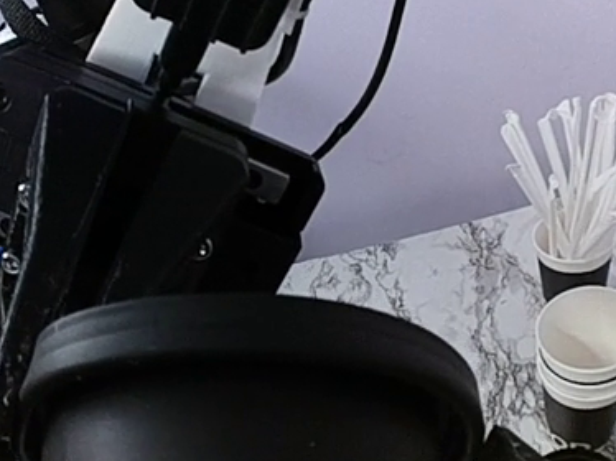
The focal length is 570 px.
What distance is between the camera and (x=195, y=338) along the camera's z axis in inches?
2.76

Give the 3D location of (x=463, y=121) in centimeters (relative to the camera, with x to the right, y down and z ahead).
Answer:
(21.8, -14.8, 76.0)

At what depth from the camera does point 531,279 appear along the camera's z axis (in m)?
0.658

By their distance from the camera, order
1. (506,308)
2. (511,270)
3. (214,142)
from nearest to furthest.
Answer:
(214,142) → (506,308) → (511,270)

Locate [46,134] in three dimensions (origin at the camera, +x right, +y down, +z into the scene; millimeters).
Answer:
(-56, -20, 111)

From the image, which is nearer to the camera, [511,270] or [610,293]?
[610,293]

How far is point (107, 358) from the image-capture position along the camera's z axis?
69mm

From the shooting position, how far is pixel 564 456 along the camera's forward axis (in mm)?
400

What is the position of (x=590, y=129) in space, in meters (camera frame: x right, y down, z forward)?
(0.281, -0.094, 0.509)

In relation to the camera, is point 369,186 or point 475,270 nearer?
point 475,270

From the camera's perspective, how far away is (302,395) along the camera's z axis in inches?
2.91

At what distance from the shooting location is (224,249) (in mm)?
172

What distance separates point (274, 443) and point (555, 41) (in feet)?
2.521

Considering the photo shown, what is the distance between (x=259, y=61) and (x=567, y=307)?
1.223ft

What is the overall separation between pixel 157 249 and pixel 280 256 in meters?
0.063

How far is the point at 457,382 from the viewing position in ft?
0.279

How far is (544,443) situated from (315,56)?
525mm

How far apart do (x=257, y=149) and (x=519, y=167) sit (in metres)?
0.449

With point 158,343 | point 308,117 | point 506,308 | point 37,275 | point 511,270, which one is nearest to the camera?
point 158,343

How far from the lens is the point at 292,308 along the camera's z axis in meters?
0.075

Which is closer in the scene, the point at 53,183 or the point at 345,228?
the point at 53,183

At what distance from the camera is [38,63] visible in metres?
0.128

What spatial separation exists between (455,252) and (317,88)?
28.4 centimetres
